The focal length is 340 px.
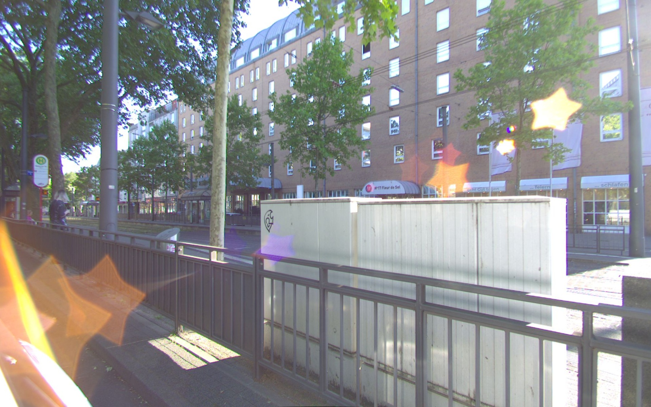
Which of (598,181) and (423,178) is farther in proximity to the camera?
(423,178)

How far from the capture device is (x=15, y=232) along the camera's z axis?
44.4 feet

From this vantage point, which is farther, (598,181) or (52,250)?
(598,181)

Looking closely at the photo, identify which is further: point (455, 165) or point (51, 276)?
point (455, 165)

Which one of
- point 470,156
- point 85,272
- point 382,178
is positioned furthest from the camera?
point 382,178

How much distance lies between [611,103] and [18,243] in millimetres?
21242

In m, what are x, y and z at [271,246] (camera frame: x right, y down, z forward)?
(-2.18, 1.91, 15.01)

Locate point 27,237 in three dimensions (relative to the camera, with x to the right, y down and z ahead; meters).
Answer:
(-9.55, 1.12, 11.05)

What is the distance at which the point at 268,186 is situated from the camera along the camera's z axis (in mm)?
24857

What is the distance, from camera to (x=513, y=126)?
12395 mm

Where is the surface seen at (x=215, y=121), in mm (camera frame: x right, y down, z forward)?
(-1307, -974, 4216)

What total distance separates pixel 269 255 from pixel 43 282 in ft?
21.6

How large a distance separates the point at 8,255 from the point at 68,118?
14.4 meters

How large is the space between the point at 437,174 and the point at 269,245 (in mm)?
19463

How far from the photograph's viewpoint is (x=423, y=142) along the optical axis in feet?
100

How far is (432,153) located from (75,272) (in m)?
28.0

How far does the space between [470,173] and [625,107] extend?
1634cm

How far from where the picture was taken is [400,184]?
29.0 m

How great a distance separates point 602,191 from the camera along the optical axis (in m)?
22.3

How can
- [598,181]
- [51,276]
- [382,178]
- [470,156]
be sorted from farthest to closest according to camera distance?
1. [382,178]
2. [470,156]
3. [598,181]
4. [51,276]

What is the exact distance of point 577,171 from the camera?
74.9 feet

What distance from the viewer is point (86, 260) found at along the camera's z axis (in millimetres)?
6099

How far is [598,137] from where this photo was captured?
22.2m
